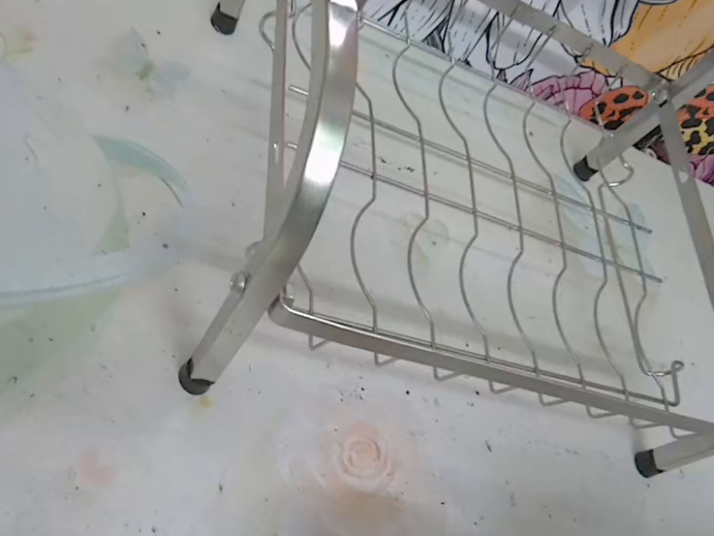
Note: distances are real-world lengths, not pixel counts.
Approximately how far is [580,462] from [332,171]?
287 mm

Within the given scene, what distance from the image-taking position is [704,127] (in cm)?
65.8

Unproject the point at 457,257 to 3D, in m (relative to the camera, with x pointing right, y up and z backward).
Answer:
(0.063, 0.005, -0.441)

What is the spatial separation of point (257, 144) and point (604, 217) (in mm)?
304

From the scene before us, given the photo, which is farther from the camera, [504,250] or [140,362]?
[504,250]

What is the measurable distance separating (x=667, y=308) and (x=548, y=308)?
0.137 m

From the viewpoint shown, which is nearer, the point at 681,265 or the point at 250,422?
the point at 250,422

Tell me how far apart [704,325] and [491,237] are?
0.221 meters

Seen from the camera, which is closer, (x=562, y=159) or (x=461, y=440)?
(x=461, y=440)

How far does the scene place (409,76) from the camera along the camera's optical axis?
0.504 m

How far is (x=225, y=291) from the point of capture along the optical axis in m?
0.334

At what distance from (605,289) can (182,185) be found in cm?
32.7

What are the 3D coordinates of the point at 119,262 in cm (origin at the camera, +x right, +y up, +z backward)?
(-11.6, 0.2, -30.9)

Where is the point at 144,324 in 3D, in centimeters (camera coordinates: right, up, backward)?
(-10.2, -2.5, -30.0)

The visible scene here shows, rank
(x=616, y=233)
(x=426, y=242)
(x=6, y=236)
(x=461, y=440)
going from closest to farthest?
(x=6, y=236) < (x=461, y=440) < (x=426, y=242) < (x=616, y=233)

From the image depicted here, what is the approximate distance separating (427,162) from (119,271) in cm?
24.0

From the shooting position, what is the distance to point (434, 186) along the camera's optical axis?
0.463 meters

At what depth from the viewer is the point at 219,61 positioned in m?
0.407

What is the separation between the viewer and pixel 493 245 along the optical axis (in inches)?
18.36

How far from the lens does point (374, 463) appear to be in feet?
1.093

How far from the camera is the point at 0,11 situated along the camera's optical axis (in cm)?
34.0

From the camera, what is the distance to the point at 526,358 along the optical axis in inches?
17.04

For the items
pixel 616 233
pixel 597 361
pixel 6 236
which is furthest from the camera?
pixel 616 233
